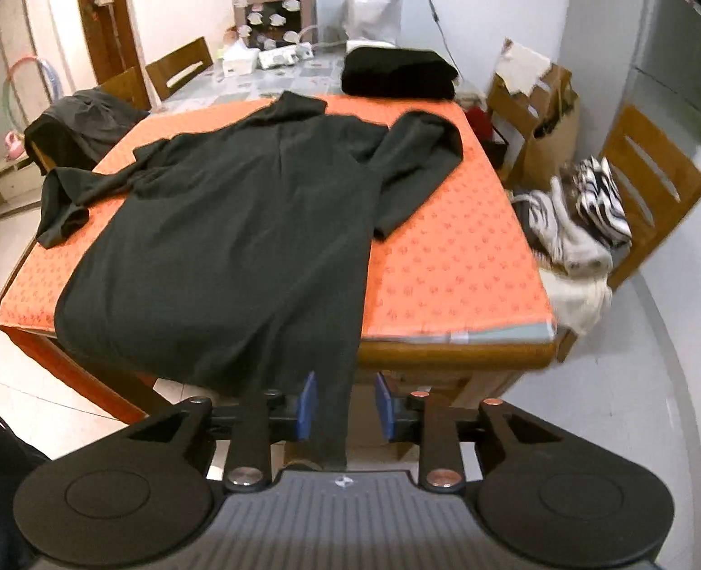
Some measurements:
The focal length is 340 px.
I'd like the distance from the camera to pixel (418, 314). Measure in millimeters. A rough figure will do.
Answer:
320 millimetres
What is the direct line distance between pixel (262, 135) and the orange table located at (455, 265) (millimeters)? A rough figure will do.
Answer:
411 millimetres
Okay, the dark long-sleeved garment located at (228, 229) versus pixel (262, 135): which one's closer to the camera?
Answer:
The dark long-sleeved garment located at (228, 229)
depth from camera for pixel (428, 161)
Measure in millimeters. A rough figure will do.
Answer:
486 millimetres
